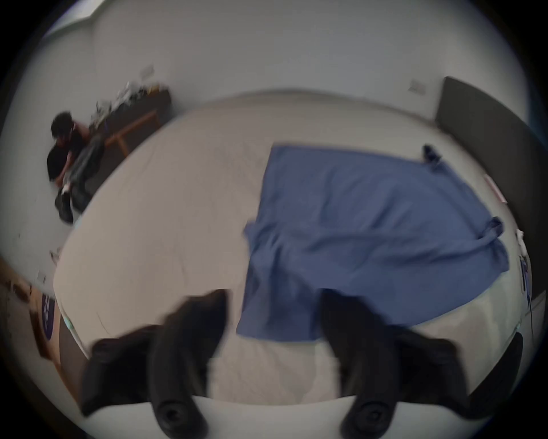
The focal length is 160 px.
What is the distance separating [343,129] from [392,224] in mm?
313

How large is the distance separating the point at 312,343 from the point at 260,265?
3.92 inches

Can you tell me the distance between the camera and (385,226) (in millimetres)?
187

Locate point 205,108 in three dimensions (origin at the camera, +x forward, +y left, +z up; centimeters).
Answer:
(65.9, 35.5, 57.8)

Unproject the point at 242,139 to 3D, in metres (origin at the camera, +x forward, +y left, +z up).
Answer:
(0.360, 0.078, 0.196)

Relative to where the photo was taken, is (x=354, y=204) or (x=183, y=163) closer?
(x=354, y=204)

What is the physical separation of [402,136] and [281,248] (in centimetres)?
51.3

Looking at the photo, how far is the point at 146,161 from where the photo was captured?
0.385 metres

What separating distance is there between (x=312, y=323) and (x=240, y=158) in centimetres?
30.6

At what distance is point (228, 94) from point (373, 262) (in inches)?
44.96

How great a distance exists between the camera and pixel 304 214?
0.211 m

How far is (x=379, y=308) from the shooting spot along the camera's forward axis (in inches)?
5.13

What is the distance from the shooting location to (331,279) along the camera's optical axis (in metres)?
0.158

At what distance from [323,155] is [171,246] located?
308 millimetres

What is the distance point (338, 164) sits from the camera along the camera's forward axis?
0.895ft

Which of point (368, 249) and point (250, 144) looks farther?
point (250, 144)

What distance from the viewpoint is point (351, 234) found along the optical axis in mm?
185

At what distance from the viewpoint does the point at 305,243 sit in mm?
185

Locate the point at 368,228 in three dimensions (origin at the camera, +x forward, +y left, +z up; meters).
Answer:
(0.188, -0.122, -0.011)

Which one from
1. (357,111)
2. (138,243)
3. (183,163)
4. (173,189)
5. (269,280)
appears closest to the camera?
(269,280)

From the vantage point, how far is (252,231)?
0.665ft

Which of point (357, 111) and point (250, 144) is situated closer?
point (250, 144)

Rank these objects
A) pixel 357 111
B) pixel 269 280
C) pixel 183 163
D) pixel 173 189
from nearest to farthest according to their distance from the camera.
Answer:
1. pixel 269 280
2. pixel 173 189
3. pixel 183 163
4. pixel 357 111
